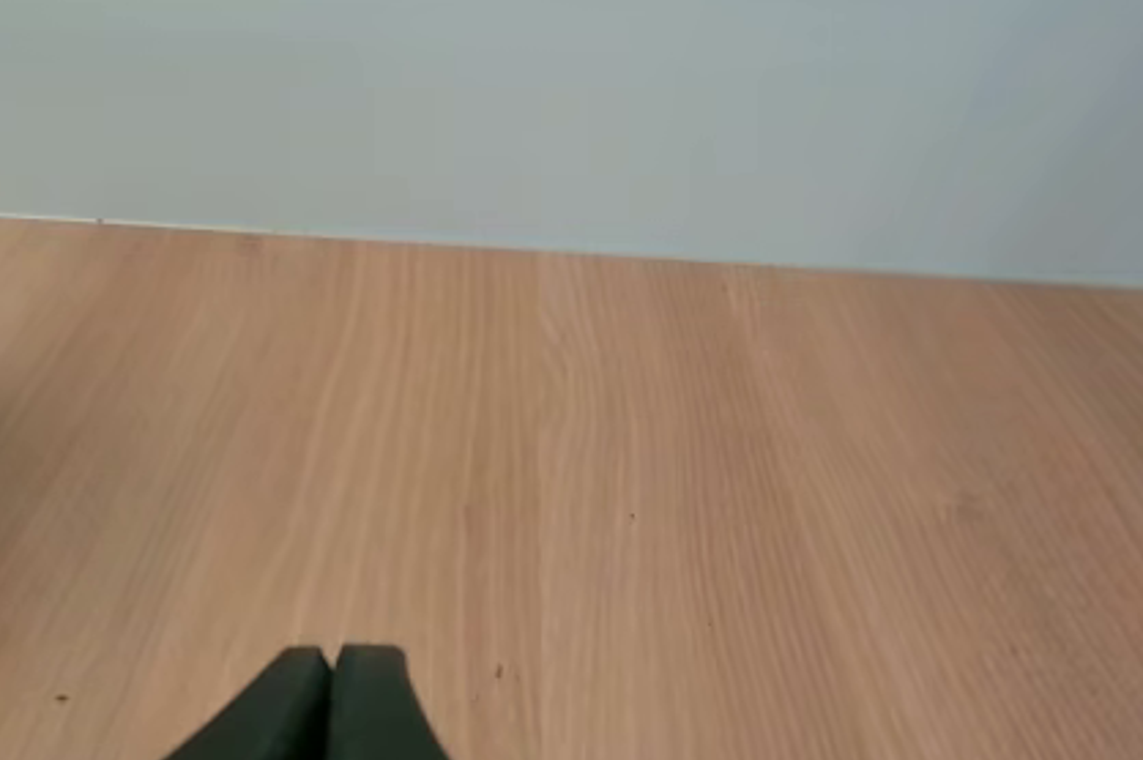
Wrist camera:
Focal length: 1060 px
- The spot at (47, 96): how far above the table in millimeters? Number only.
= 59
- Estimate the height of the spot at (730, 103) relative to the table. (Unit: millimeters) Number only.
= 72
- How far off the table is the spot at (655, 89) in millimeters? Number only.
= 76
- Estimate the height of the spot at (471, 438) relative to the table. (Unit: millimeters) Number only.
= 0
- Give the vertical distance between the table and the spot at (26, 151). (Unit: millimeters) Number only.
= 33
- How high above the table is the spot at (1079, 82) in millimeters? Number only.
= 90
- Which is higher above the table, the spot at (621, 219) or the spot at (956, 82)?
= spot at (956, 82)
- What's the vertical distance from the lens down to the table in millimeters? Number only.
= 219
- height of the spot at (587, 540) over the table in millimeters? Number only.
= 0
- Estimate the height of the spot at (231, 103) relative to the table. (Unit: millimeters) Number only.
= 60
